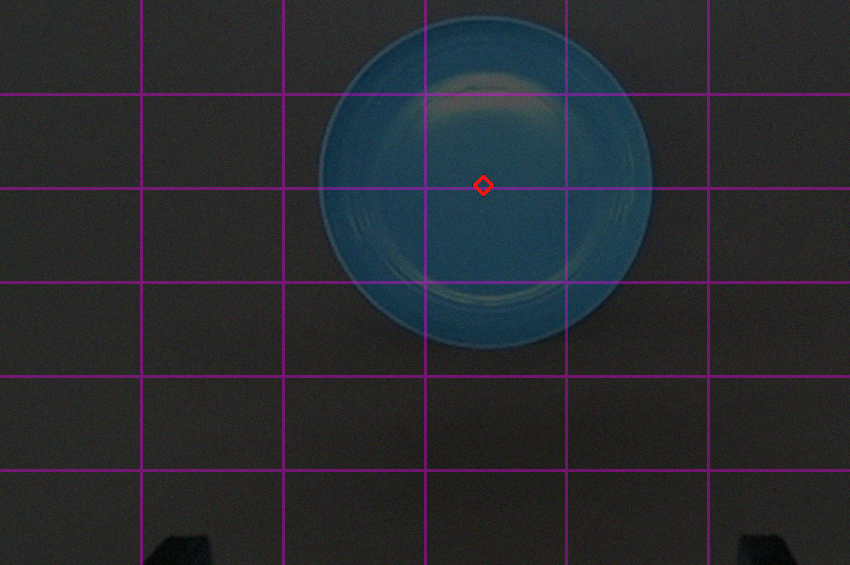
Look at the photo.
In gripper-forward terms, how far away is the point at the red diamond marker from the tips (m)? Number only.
0.388

